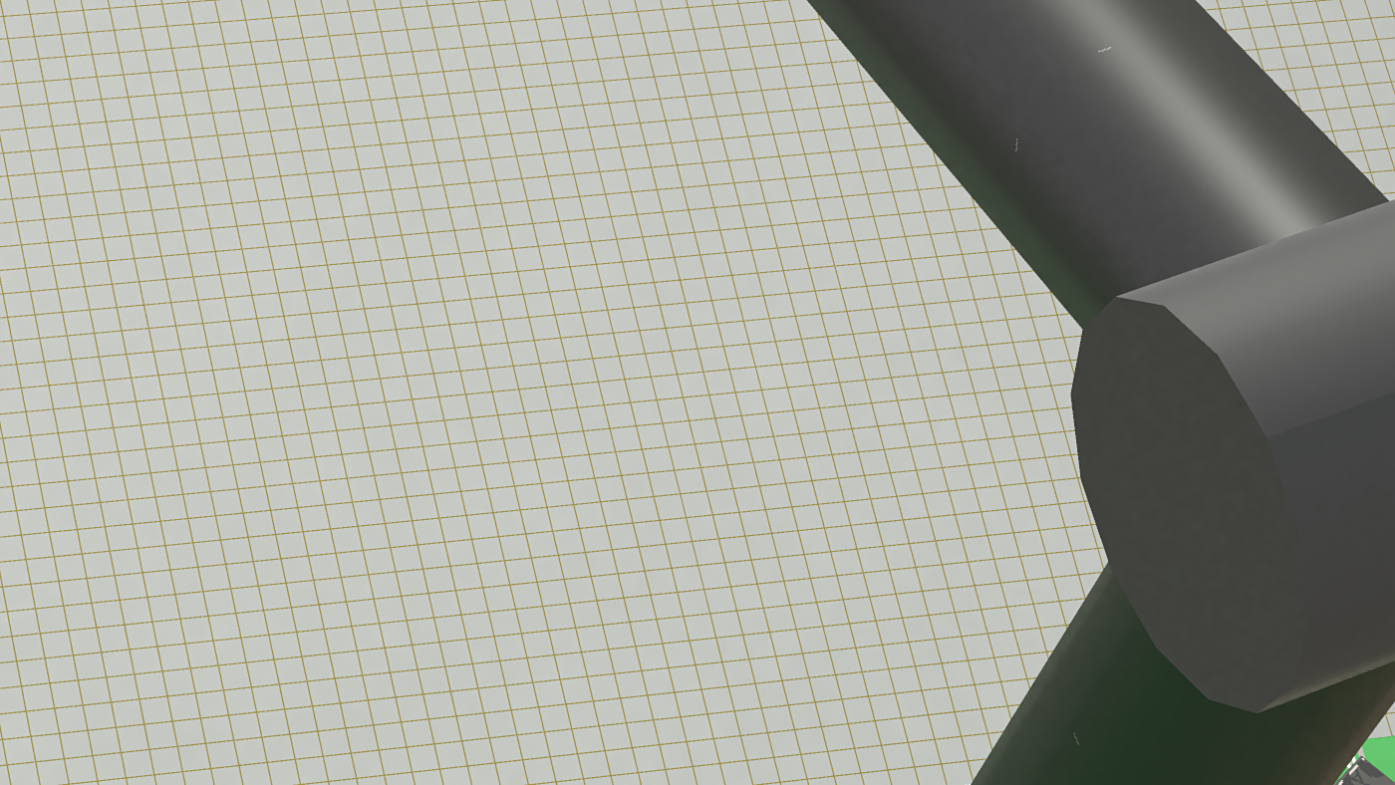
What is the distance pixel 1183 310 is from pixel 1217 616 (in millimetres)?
45

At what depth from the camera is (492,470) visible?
8.811 feet

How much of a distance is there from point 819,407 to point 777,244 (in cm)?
8.3

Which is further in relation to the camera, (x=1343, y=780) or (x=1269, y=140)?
(x=1343, y=780)

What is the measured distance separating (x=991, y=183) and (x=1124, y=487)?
0.08 metres

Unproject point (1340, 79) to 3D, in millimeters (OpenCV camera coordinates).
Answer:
(289, -141, 2876)

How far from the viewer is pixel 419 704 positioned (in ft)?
8.60

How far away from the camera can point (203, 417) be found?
2.67 m

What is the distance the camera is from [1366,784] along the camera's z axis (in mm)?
1584

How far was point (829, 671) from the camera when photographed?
8.742ft

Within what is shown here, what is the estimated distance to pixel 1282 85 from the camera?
2.87m

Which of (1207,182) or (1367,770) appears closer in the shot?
(1207,182)

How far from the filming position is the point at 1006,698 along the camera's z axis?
8.772ft

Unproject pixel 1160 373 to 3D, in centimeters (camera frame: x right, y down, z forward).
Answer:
(6.3, -0.3, 87.0)

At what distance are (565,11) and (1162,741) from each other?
6.230 ft

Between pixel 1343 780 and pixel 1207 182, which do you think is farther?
pixel 1343 780

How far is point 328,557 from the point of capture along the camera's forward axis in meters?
2.65

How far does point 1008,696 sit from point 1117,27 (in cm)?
173.4

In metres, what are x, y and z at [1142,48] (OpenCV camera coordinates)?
(0.066, -0.051, 0.945)

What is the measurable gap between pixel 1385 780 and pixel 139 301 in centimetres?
119.1

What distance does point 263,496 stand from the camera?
104.66 inches
